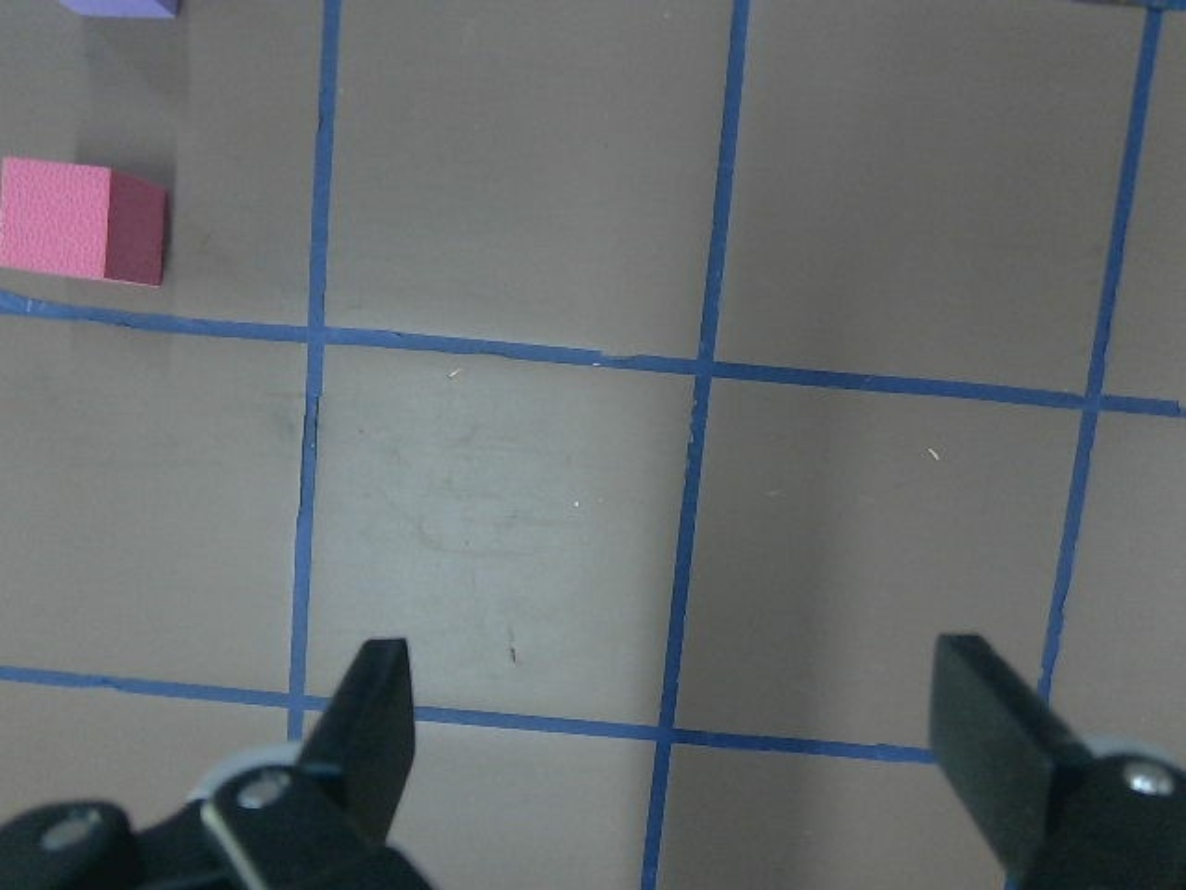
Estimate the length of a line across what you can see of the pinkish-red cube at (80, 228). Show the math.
Physical span ≈ 5.3 cm
Edge pixels: (75, 277), (87, 166)
Span in pixels = √((87 − 75)² + (277 − 166)²) = 112 px
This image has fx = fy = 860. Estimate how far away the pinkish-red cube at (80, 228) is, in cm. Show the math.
Distance = focal length × physical span / span in pixels = 860 × 5.3 / 112 = 40.7 cm
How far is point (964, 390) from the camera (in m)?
0.482
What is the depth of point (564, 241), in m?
0.472
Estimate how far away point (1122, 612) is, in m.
0.500
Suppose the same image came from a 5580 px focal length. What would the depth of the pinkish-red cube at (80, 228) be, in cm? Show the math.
Distance = focal length × physical span / span in pixels = 5580 × 5.3 / 112 = 264.1 cm
